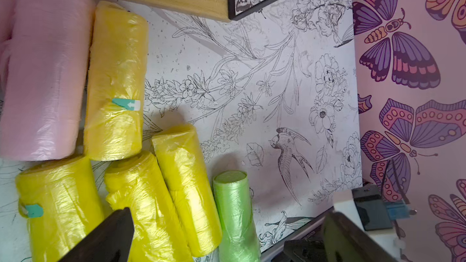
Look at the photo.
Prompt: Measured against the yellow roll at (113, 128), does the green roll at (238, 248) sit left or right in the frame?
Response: right

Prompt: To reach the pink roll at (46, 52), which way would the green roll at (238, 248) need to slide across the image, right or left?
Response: left

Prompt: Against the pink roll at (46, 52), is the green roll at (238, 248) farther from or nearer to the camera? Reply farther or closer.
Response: farther

